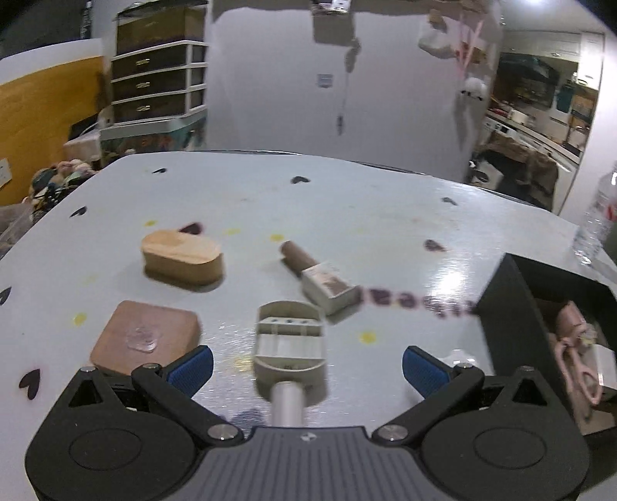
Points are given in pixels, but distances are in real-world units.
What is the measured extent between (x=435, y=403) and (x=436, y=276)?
0.239 metres

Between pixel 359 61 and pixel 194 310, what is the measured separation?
3.461 feet

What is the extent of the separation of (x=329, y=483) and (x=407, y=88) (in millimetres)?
1177

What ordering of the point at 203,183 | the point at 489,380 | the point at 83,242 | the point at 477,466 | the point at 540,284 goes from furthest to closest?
the point at 203,183
the point at 83,242
the point at 540,284
the point at 489,380
the point at 477,466

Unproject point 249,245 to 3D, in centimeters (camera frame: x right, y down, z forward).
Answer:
(-6.0, -3.7, 29.2)

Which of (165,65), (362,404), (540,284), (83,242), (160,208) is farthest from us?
(165,65)

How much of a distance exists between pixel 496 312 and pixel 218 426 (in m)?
0.241

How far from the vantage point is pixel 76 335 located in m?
0.184

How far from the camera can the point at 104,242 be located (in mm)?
276

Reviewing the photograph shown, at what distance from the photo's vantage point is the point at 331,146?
3.457 ft

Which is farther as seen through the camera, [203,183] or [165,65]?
[165,65]

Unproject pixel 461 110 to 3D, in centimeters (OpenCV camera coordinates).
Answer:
(60.9, -68.0, 87.5)

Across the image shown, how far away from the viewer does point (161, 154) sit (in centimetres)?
49.6

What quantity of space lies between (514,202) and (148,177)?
0.727m

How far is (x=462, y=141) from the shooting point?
0.964 meters

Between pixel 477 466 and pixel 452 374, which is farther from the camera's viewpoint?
pixel 452 374

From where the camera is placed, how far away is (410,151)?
102.7cm

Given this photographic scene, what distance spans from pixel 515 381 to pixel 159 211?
1.264 ft

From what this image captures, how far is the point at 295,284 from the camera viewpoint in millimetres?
255

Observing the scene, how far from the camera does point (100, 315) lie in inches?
8.01

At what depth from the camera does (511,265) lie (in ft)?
0.649

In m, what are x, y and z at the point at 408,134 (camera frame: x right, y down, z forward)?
(0.396, -0.581, 0.985)
